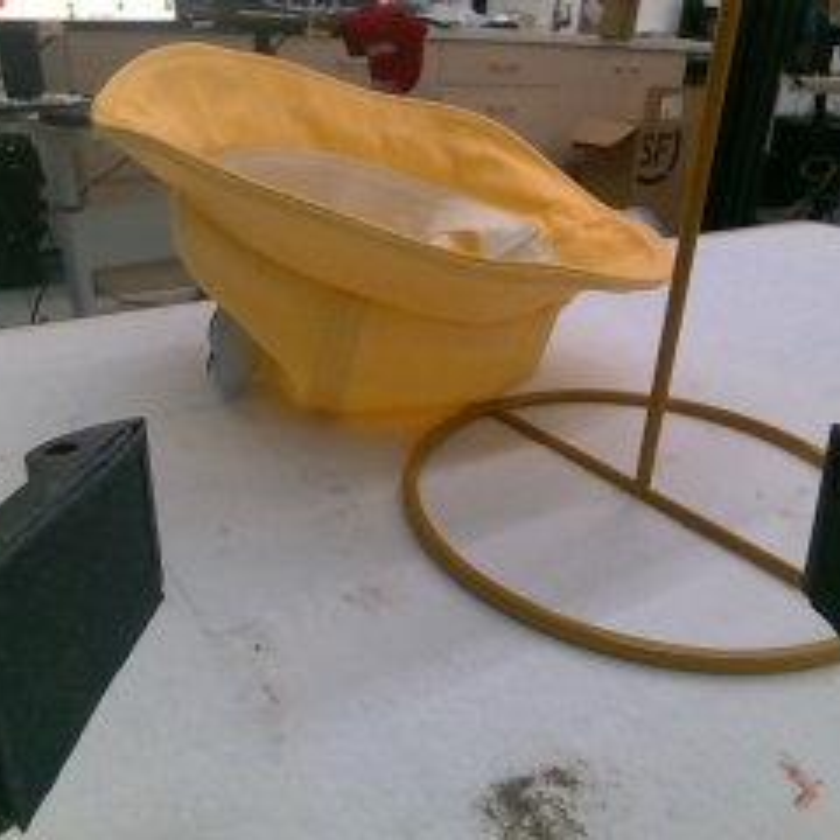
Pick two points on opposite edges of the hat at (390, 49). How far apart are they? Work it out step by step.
True size ≈ 15.8 cm
Edges: (348, 49), (421, 49)
Size in pixels = 421 - 348 = 73 px
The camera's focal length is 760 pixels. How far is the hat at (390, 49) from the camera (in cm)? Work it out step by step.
Distance from the camera = focal length · true size / size in pixels = 760 · 15.8 / 73 = 164.5 cm
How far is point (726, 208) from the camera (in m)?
2.09
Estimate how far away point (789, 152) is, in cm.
294.6
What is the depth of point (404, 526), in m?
0.24
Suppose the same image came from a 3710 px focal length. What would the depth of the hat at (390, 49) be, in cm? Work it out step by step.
Distance from the camera = focal length · true size / size in pixels = 3710 · 15.8 / 73 = 803.0 cm
